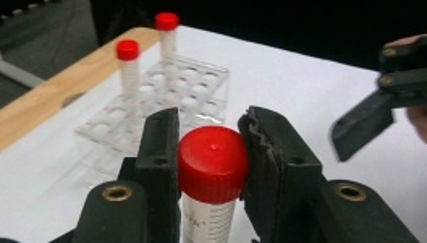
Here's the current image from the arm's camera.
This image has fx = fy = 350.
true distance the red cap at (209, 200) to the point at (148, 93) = 27.1 centimeters
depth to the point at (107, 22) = 150.4 centimeters
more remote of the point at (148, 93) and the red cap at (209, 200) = the point at (148, 93)
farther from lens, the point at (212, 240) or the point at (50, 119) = the point at (50, 119)
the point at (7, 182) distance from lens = 33.4 centimeters
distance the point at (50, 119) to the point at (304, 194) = 40.5 centimeters
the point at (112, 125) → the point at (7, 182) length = 13.6 centimeters
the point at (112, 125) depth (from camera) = 30.3 centimeters
